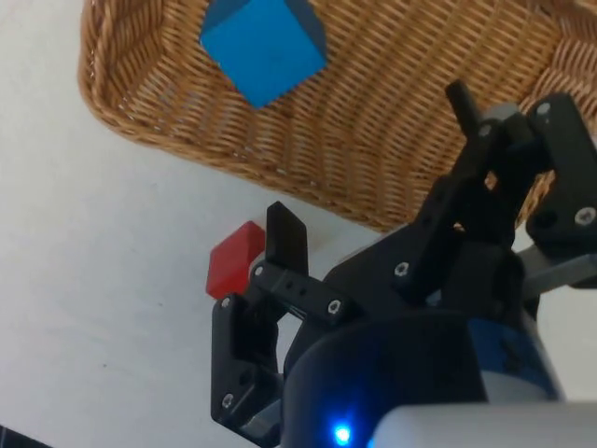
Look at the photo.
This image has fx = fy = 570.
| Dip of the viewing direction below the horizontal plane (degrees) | 50 |
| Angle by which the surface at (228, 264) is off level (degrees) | 88 |
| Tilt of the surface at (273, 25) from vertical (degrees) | 88 |
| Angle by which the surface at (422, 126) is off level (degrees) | 1 |
